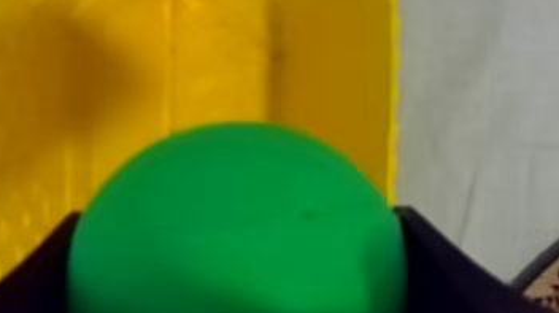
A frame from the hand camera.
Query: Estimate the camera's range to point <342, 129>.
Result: Around 30.3 cm.
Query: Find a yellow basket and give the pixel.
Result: <172, 23>
